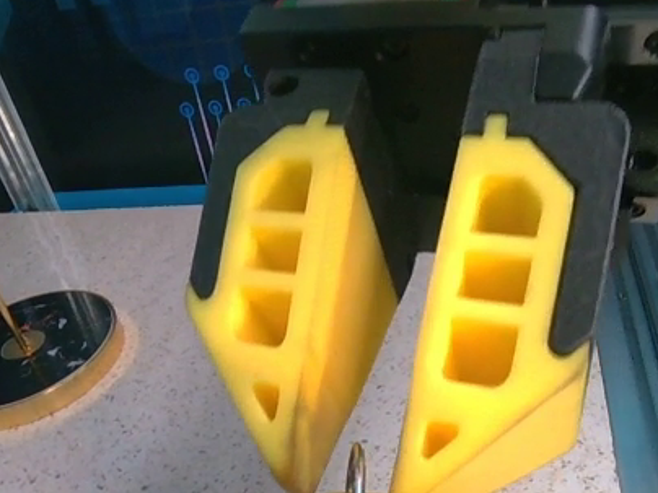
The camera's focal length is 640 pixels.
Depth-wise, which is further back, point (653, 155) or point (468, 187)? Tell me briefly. Point (653, 155), it's more distant.
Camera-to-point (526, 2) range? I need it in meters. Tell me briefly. Roughly 0.125 metres from the viewpoint.
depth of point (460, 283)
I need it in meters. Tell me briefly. Looks like 0.101 metres.
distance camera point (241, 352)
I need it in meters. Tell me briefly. Looks like 0.109 metres.
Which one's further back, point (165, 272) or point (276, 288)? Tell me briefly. That's point (165, 272).
